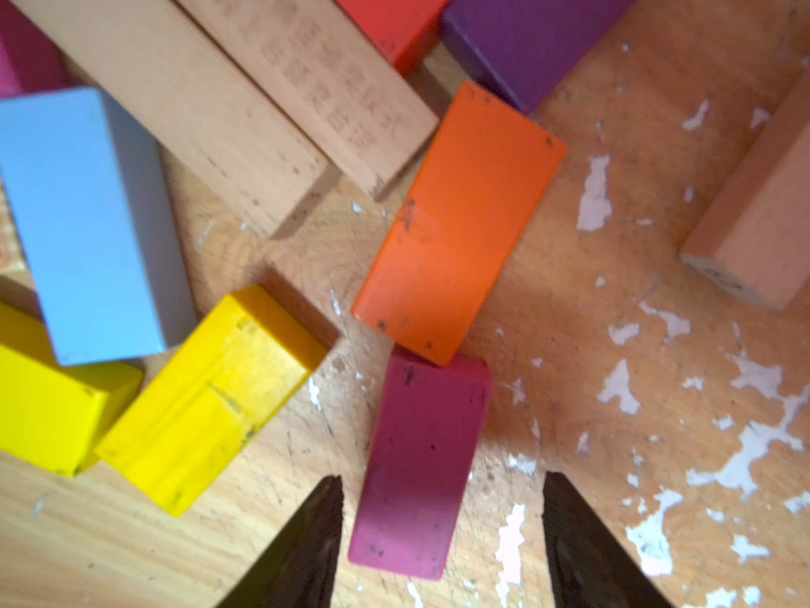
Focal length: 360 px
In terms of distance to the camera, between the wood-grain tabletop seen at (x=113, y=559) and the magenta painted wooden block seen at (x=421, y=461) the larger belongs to the wood-grain tabletop.
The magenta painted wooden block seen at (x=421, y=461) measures 1in across.
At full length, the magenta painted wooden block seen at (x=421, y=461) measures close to 2in.
